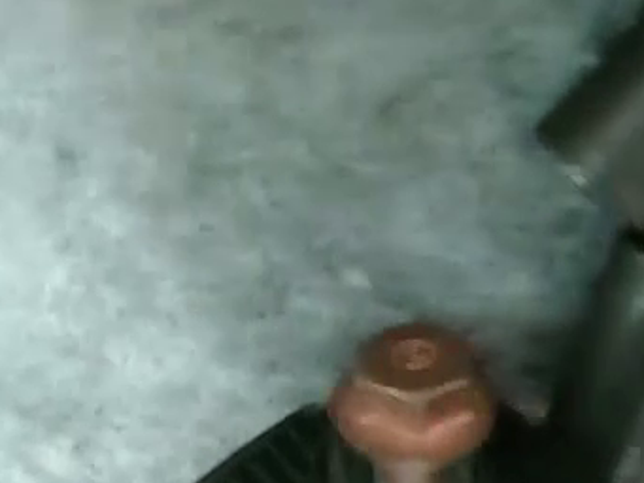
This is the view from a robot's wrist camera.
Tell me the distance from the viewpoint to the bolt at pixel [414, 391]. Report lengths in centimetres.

10.1

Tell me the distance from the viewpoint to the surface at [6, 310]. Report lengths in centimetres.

11.3

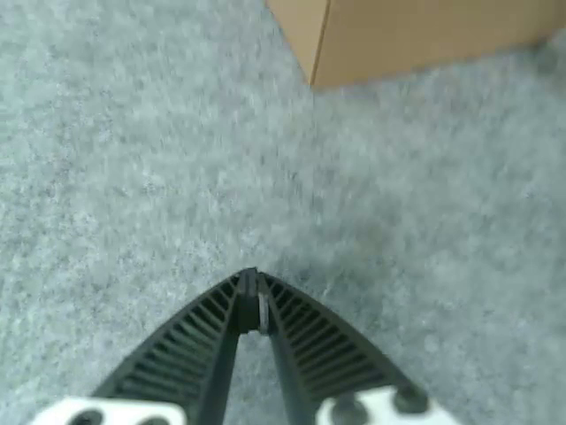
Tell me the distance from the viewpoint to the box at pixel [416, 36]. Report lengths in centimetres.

22.7

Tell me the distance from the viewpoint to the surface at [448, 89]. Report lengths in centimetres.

25.1

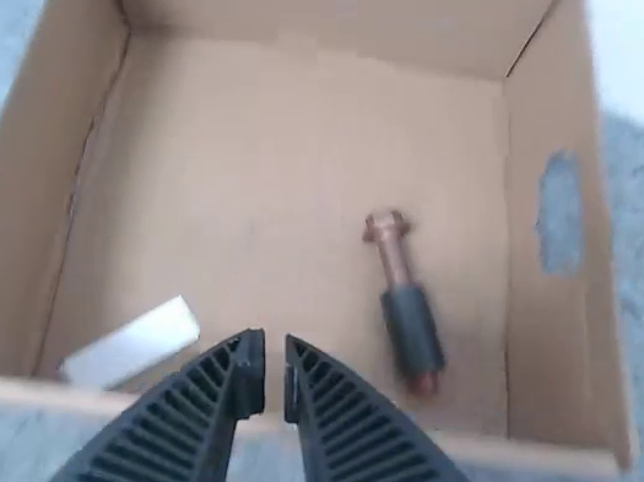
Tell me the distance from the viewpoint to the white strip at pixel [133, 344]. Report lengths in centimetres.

21.0

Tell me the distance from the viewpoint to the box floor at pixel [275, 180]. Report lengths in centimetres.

24.3

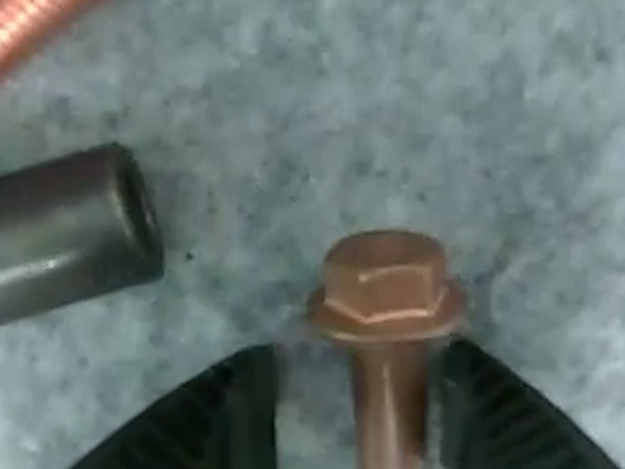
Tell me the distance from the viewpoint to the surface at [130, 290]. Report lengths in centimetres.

11.9

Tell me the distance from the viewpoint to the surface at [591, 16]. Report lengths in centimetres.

11.1

